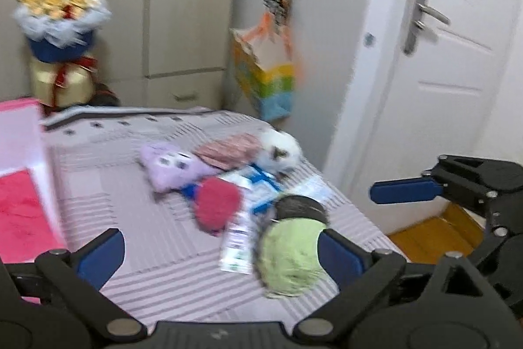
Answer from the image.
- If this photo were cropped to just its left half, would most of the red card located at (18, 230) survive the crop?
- yes
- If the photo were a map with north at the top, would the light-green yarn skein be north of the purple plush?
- no
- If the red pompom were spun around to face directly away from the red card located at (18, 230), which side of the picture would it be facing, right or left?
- right
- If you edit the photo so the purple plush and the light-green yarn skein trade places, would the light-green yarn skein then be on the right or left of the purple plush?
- left
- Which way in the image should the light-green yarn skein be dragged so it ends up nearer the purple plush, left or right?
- left
